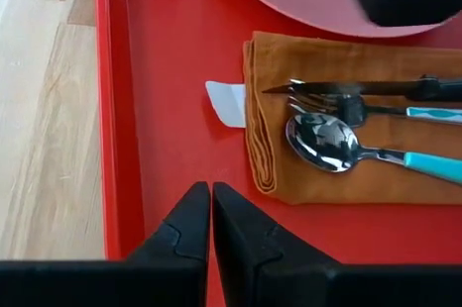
the white scrap lateral position vs fingertips - Right: 1.8 centimeters.
the brown napkin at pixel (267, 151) horizontal side vs hand - Right.
TCP lateral offset to the teal-handled spoon - Right: 16.6 centimeters.
the brown napkin approach depth from the fingertips - 10.3 centimeters.
